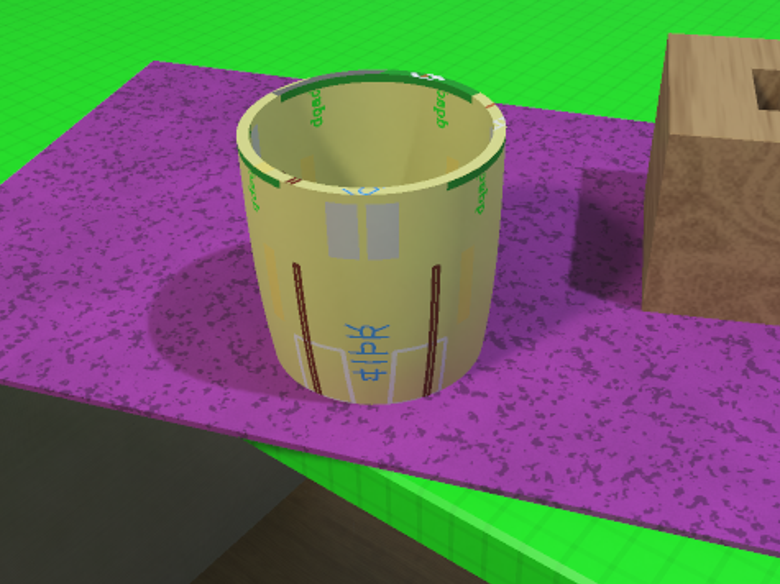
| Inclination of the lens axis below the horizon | 36° |
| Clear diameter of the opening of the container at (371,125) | 3.2 in |
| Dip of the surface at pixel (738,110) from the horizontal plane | 0° |
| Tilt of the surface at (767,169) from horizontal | 90° |
